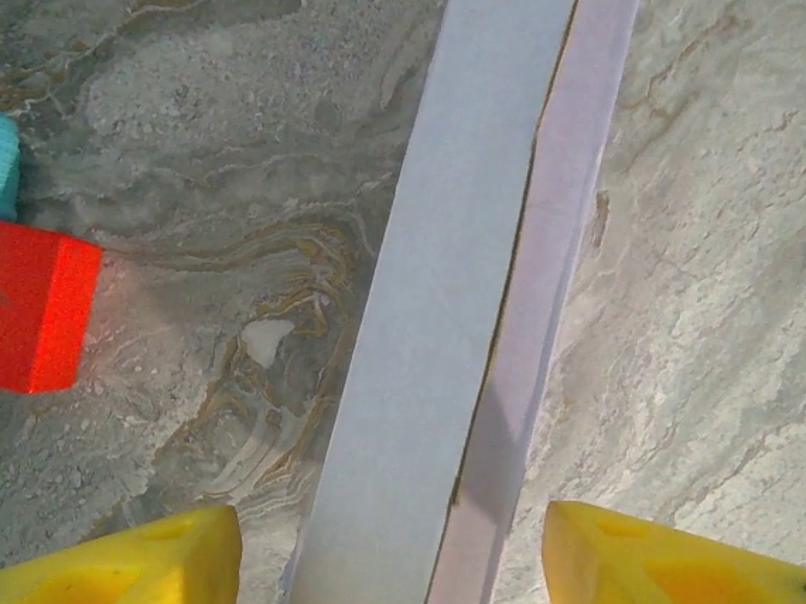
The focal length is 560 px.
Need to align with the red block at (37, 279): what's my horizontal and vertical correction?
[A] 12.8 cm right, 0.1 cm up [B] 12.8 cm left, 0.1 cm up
[B] 12.8 cm left, 0.1 cm up
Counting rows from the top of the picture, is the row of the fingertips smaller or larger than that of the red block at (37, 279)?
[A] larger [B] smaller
[A] larger
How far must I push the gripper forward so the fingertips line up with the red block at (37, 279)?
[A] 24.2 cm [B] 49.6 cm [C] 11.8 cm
[C] 11.8 cm
